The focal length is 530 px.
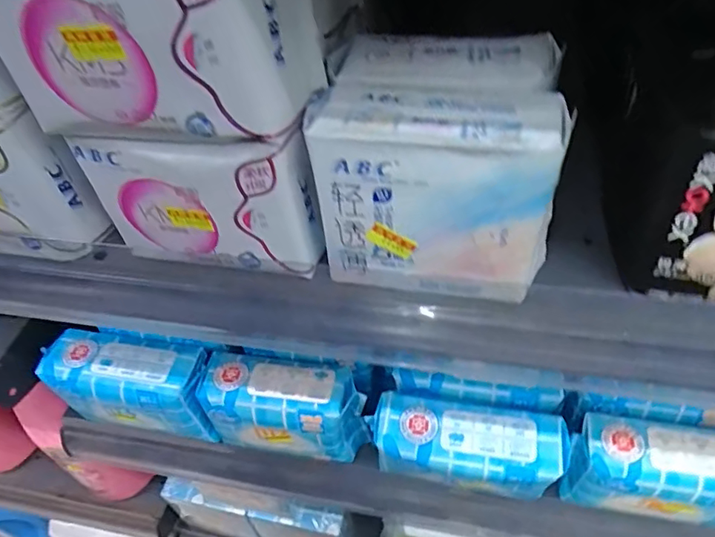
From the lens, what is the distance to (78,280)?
0.977 ft

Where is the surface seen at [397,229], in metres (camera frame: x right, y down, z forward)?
(0.017, -0.017, 0.231)

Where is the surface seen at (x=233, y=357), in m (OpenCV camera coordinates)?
(-0.098, 0.070, 0.421)

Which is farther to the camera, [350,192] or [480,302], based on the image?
[480,302]

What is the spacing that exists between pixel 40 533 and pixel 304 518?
25.03 inches

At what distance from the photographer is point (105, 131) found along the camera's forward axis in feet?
0.726

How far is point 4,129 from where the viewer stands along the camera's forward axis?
0.236m

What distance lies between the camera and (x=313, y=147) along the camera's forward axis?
0.212 metres

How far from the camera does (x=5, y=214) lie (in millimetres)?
274

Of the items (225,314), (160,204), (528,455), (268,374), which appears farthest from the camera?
(268,374)

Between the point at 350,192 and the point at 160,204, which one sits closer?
the point at 350,192

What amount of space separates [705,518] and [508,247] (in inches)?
11.34

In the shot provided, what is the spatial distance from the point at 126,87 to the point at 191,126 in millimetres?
26

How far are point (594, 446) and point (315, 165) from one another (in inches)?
10.67

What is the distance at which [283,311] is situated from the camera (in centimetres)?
28.8

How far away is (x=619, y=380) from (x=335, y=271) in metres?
0.146

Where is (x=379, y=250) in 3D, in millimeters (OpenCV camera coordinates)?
(10, -8, 243)

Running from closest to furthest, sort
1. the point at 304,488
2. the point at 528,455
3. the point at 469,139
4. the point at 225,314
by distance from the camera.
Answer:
the point at 469,139 → the point at 225,314 → the point at 528,455 → the point at 304,488

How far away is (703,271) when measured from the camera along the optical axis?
0.224 m

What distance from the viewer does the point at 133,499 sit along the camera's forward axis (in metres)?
0.712

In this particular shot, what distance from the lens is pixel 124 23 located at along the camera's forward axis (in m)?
0.177

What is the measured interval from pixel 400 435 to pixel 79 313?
0.714ft
